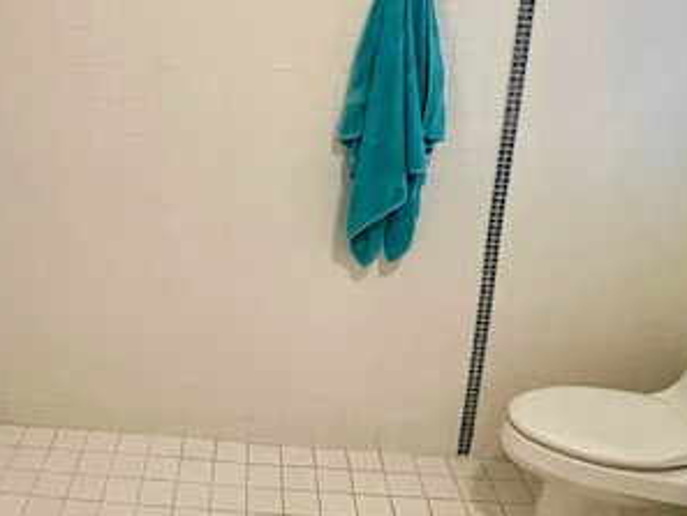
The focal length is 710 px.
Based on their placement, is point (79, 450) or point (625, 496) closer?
point (625, 496)

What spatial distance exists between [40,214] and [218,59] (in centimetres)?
75

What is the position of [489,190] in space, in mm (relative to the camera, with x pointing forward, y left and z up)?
(2243, -415, 210)

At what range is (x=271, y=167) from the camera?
2.14 m

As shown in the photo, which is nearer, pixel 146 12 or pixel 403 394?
pixel 146 12

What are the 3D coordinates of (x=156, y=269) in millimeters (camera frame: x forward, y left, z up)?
(2234, 606, -37)

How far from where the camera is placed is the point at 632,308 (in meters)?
2.43

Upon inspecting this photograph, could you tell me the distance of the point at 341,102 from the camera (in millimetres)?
2093

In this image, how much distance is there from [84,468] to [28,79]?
1.25 metres

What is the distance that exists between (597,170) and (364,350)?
886 mm

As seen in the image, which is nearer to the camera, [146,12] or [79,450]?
[146,12]

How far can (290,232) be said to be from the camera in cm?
223

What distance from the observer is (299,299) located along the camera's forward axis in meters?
2.32

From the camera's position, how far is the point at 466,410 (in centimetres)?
252

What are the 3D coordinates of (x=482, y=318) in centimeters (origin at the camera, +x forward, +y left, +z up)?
(240, -41, -18)

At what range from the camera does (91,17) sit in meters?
1.91

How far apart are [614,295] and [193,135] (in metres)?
1.38

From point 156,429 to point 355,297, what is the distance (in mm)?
830

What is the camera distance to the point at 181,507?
2.15 metres

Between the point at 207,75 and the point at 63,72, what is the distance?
0.43m

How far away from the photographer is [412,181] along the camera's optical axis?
83.0 inches
